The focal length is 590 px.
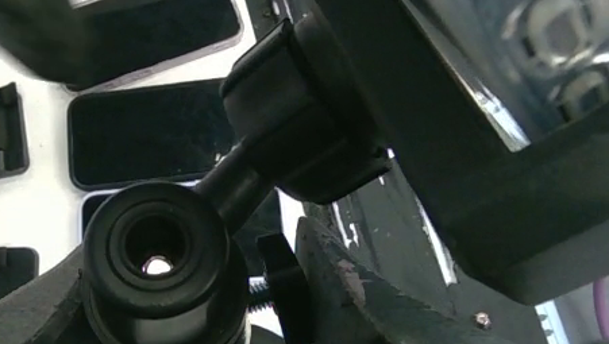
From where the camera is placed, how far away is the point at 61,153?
1.404 feet

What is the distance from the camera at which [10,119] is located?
421 mm

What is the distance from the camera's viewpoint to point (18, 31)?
66 mm

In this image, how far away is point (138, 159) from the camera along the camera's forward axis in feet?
1.389

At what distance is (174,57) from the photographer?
443 millimetres

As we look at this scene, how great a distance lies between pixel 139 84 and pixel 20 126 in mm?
97

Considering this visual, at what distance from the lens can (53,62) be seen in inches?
2.77

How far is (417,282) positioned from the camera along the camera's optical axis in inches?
16.81

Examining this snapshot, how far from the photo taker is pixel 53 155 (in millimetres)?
427

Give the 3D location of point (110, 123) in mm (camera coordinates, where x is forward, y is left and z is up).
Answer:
(428, 148, 37)

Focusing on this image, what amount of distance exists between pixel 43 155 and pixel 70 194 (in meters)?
0.039

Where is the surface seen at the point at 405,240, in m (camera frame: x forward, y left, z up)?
(0.432, -0.070, -0.049)

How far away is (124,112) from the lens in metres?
0.430

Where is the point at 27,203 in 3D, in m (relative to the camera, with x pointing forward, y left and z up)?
(0.418, 0.210, -0.024)

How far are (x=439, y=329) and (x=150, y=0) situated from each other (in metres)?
0.425

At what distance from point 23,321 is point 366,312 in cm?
5.0
